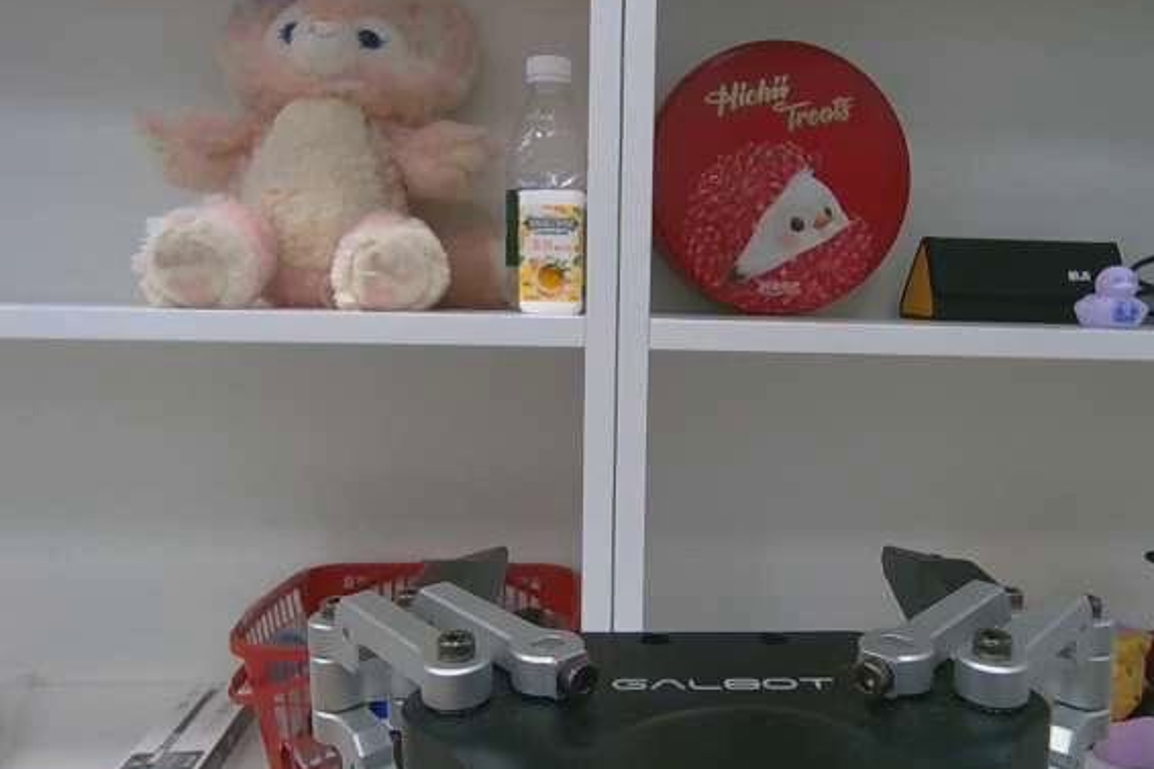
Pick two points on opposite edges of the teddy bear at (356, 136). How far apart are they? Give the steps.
Actual span ≈ 24.3 cm
Opposite edges: (145, 134), (487, 138)
Span in the image = √((487 − 145)² + (138 − 134)²) = 342 px
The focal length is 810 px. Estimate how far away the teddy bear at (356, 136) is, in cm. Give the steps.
Depth = focal length × actual span ÷ span in the image = 810 × 24.3 ÷ 342 = 57.6 cm
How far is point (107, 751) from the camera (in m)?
0.617
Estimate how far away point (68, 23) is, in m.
0.662
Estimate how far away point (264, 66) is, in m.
0.587
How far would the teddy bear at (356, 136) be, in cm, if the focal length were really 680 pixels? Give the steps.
Depth = focal length × actual span ÷ span in the image = 680 × 24.3 ÷ 342 = 48.3 cm
